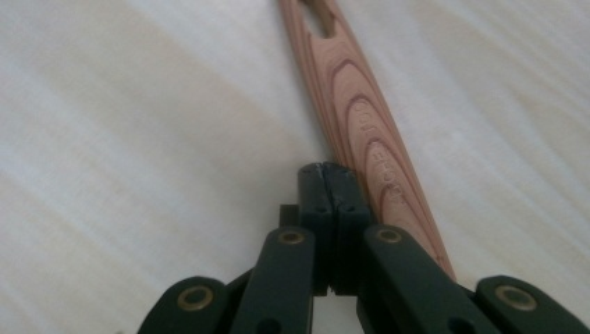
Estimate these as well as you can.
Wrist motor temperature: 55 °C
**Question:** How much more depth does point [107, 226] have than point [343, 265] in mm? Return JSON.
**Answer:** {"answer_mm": 42}

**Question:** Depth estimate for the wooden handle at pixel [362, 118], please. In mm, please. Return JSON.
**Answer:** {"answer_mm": 108}

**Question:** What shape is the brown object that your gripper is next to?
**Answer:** It is long and slender, with an elongated hole near its far end.

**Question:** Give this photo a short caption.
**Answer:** Gripper beside a wood-grained handle

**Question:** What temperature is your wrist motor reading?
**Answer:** My wrist motor is reading 55 °C.

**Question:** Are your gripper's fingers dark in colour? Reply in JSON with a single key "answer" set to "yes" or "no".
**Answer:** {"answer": "yes"}

